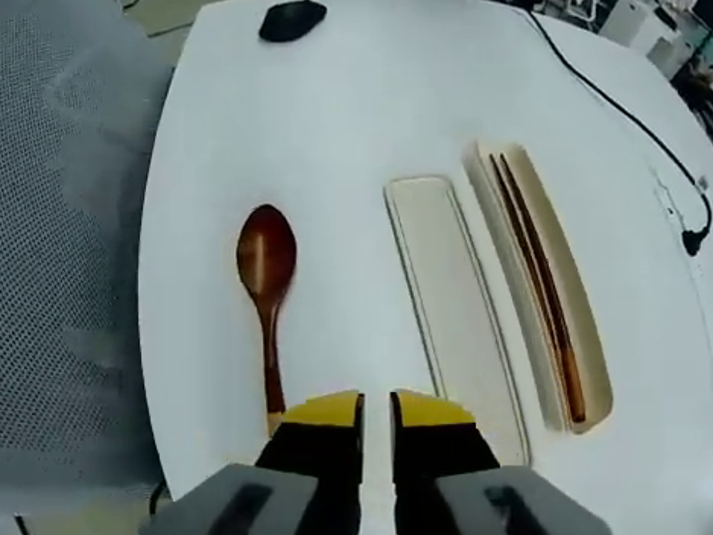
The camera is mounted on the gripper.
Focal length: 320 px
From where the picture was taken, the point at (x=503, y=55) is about 334 mm away.
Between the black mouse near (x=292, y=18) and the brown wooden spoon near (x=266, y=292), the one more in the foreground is the brown wooden spoon.
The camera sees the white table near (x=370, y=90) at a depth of 279 mm.
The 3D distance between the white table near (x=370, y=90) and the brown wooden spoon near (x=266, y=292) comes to 216 mm.
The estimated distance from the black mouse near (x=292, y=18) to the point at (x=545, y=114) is 318 mm.
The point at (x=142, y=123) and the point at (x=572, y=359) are 454 mm apart.
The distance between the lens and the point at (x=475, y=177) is 249 mm.
